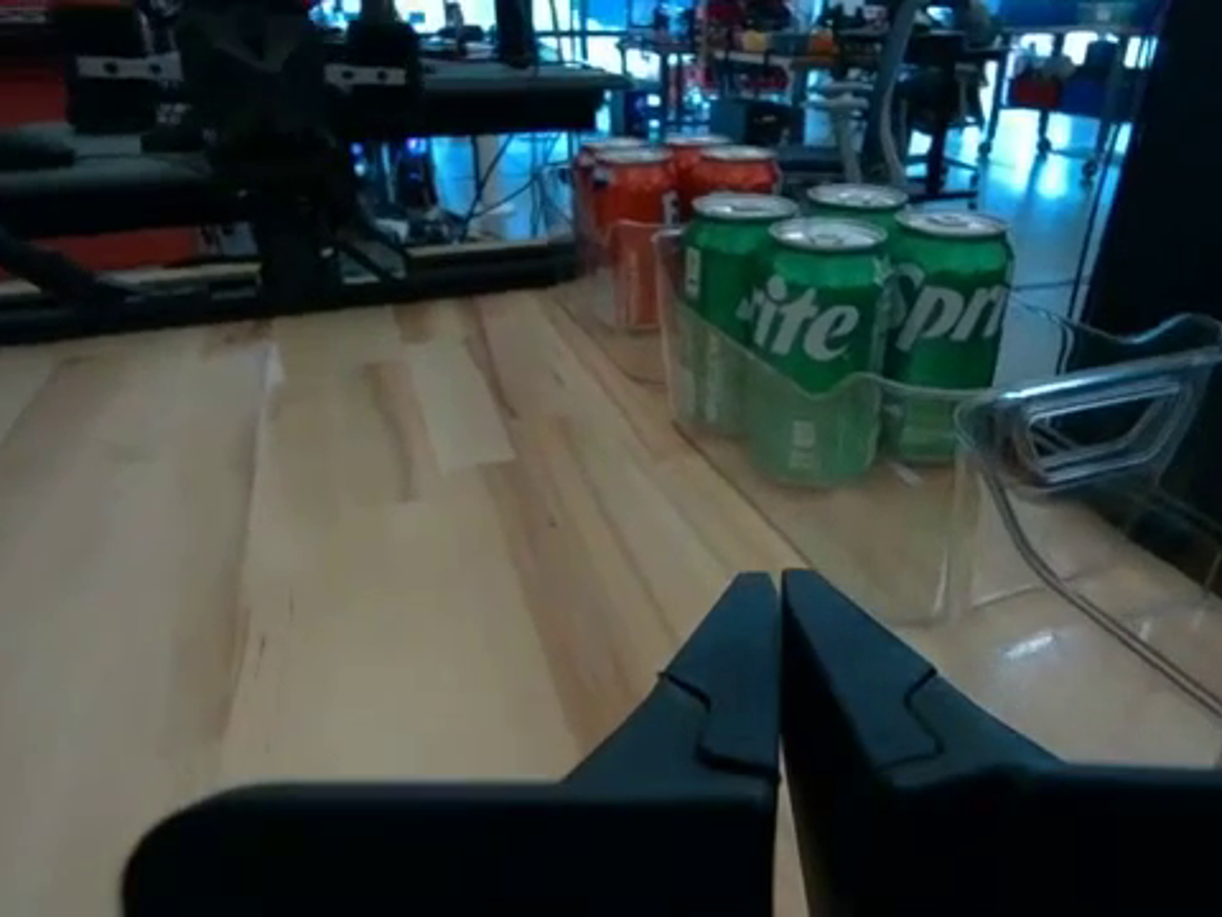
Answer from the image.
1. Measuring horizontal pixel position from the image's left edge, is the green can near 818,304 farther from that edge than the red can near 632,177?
Yes
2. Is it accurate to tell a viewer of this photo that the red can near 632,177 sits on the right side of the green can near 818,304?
No
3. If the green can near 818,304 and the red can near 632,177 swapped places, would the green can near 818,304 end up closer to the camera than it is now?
No
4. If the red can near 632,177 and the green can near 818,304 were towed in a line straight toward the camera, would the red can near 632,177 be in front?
No
